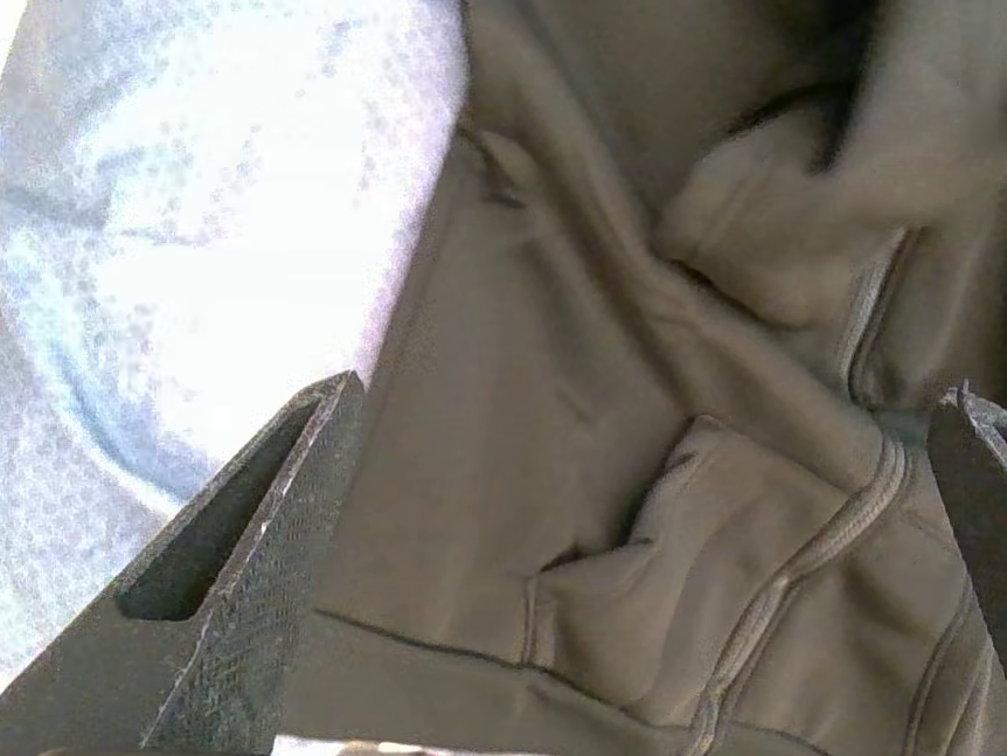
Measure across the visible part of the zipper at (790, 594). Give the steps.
True span ≈ 18.9 cm
Edge pixels: (691, 729), (901, 444)
Span in the image = √((901 − 691)² + (729 − 444)²) = 354 px
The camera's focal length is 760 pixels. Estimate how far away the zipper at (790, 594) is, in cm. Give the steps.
Depth = focal length × true span / span in the image = 760 × 18.9 / 354 = 40.6 cm
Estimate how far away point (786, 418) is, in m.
0.353
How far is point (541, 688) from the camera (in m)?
0.368
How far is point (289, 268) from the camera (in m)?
0.304
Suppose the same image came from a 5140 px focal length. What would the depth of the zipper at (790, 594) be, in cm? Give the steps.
Depth = focal length × true span / span in the image = 5140 × 18.9 / 354 = 274.4 cm
